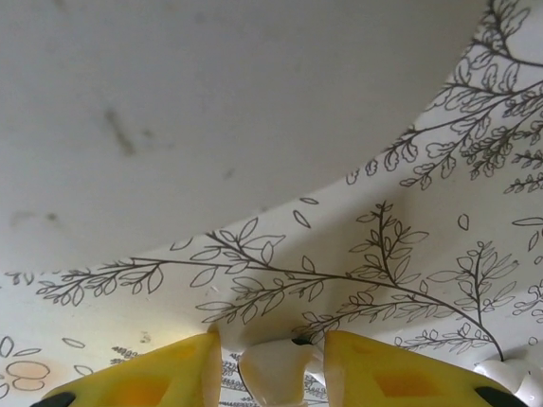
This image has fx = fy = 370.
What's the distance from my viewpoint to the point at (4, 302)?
Depth: 71 millimetres.
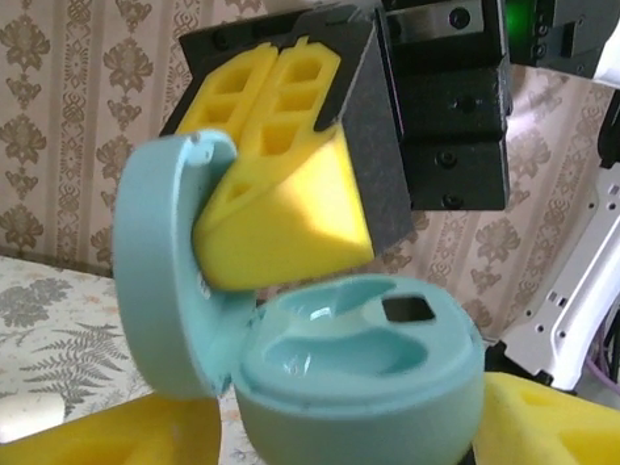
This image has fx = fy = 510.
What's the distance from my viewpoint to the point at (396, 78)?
Depth: 148 millimetres.
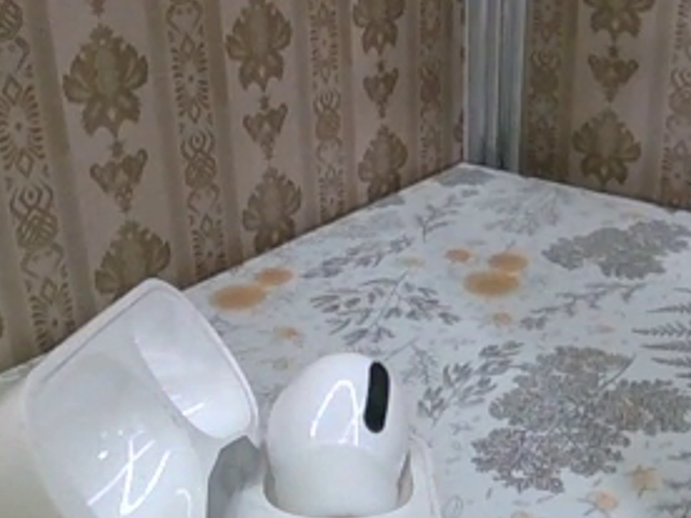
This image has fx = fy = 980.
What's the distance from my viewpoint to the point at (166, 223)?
Depth: 711 millimetres.
